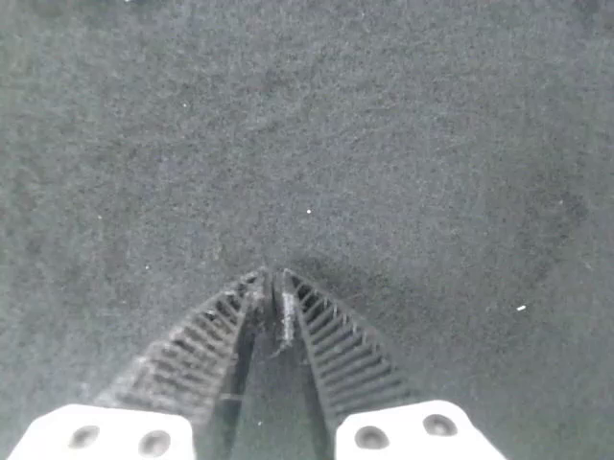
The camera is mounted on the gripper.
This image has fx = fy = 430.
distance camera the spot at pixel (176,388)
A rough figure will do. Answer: 0.09 metres
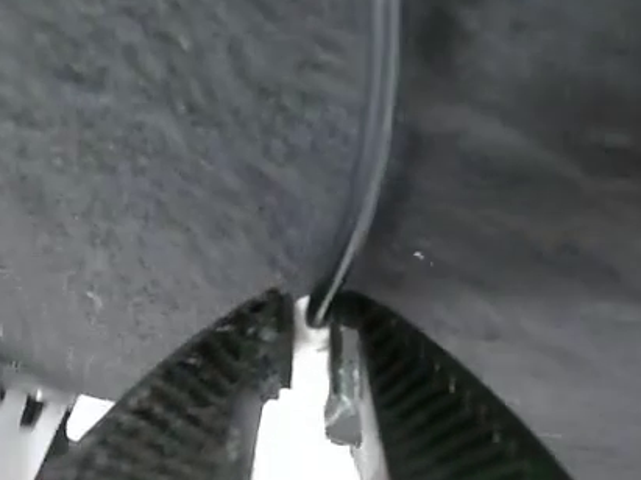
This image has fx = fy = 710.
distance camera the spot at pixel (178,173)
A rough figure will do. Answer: 0.12 metres
